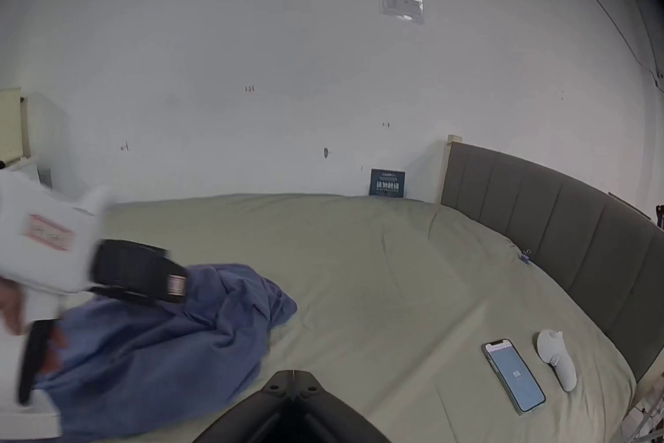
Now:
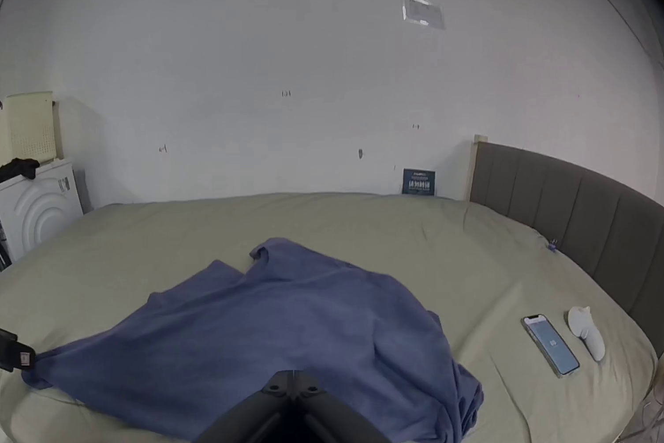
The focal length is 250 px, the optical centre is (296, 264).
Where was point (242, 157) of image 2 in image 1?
[204, 156]
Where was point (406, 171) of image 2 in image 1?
[374, 172]
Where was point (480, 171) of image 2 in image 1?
[453, 173]
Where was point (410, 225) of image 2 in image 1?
[370, 233]
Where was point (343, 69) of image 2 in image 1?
[311, 64]
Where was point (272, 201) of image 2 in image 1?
[230, 204]
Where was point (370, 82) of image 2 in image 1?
[339, 78]
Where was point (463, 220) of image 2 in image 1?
[430, 227]
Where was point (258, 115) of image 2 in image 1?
[220, 113]
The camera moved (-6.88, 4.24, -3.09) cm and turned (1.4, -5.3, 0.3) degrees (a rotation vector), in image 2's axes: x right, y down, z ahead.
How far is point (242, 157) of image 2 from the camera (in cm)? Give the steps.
Match in image 1: (204, 156)
Lens distortion: too large to triangulate
Depth by eye ≈ 108.8 cm
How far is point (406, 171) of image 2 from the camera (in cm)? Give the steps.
Match in image 1: (374, 172)
Lens distortion: too large to triangulate
Depth by eye ≈ 108.6 cm
